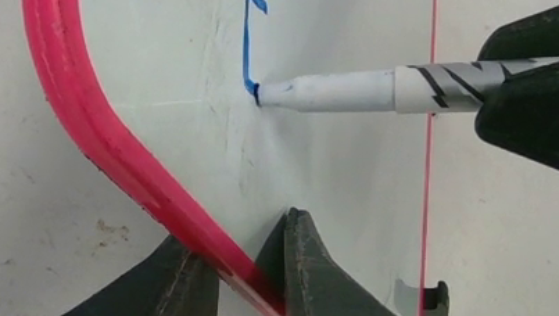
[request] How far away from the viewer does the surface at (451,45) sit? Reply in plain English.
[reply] From where the picture was taken, the surface at (451,45) is about 47.8 cm away.
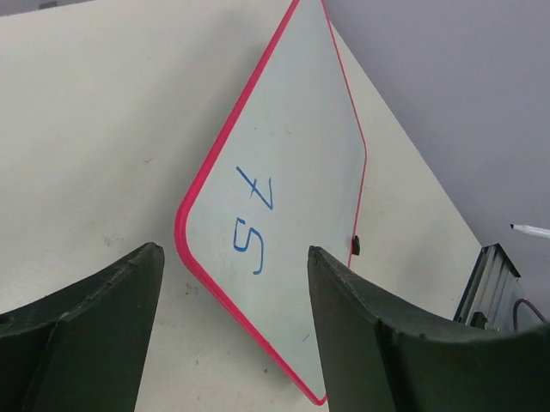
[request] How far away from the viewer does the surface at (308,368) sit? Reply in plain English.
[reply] From where the picture was taken, the surface at (308,368) is about 36.4 cm away.
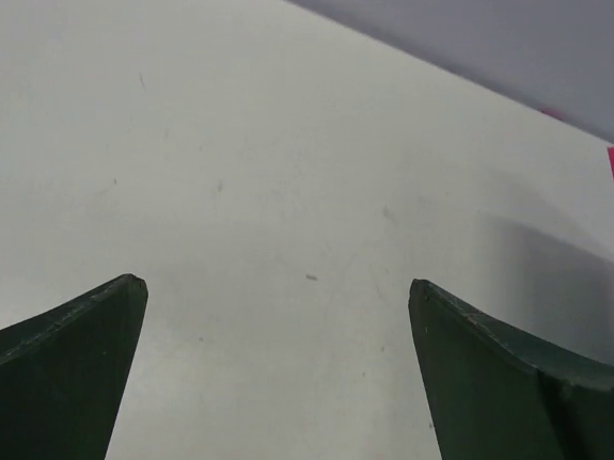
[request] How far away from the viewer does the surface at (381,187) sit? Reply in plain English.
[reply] From where the picture was taken, the surface at (381,187) is about 53.7 cm away.
